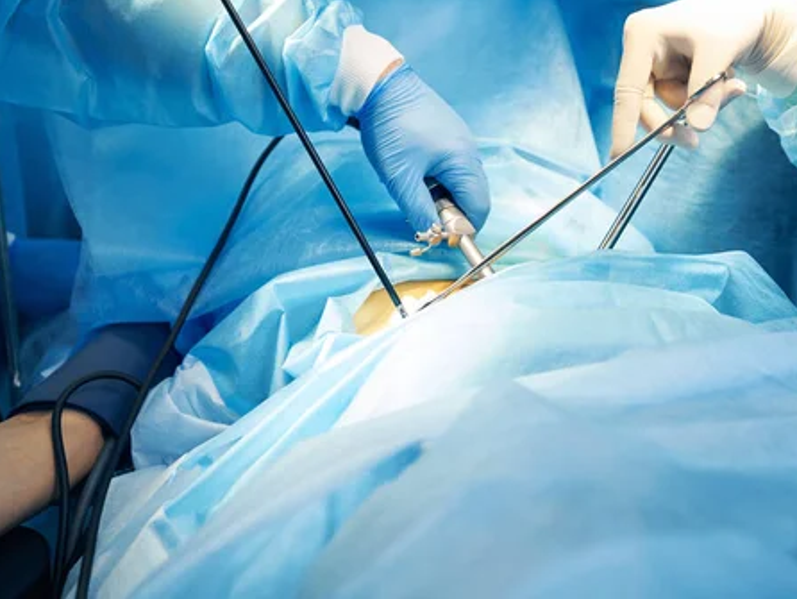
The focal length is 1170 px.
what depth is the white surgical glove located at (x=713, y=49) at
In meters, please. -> 0.735 meters
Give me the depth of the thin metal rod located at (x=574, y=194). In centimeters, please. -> 71.4 centimeters
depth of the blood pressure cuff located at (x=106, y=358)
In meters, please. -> 0.758 meters
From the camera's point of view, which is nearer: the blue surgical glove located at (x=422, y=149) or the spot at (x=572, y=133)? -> The blue surgical glove located at (x=422, y=149)
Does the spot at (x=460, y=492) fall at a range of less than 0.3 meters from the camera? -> No
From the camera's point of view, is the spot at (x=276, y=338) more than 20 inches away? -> Yes
